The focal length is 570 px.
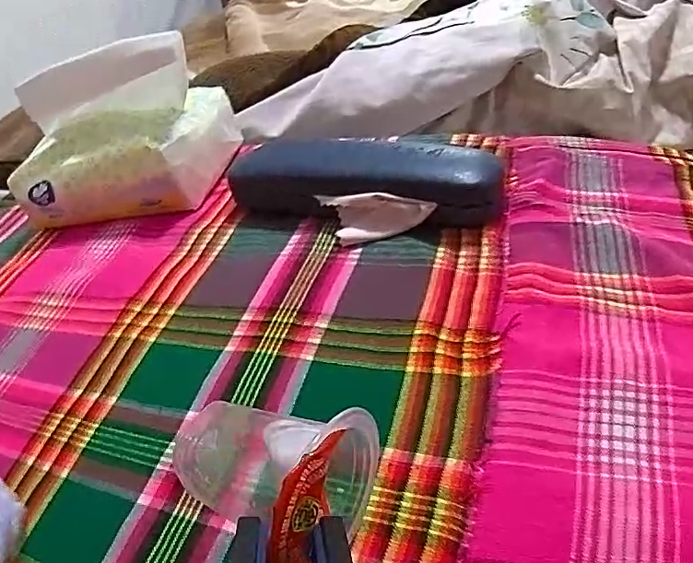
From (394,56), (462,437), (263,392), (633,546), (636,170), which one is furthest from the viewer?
(394,56)

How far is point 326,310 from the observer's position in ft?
0.761

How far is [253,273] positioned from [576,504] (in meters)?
0.174

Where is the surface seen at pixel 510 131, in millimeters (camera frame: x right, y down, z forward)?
(163, -154, 541)

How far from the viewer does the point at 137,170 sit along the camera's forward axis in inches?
12.15

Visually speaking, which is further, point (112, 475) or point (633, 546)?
point (112, 475)

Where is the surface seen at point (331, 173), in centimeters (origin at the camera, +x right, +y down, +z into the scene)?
(-0.7, -5.3, 27.7)

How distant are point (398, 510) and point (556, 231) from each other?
0.509 ft

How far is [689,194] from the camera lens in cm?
26.6

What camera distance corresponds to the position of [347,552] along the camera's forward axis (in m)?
0.096

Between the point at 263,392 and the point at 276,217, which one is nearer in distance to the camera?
the point at 263,392

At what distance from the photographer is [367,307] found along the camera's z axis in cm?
22.9

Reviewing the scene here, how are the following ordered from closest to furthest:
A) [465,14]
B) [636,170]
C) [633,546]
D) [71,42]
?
[633,546]
[636,170]
[465,14]
[71,42]

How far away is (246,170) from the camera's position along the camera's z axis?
30.1 centimetres

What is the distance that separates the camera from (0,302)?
11.46 inches

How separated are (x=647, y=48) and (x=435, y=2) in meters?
0.284

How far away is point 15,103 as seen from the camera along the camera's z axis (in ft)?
4.387

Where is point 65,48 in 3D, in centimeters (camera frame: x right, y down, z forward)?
(-80.5, -75.0, 147.8)

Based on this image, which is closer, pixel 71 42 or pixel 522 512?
pixel 522 512

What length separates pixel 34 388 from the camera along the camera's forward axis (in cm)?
22.3

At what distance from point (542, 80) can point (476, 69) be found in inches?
2.80

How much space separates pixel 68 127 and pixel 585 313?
31.6cm

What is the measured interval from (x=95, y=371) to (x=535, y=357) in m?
0.178
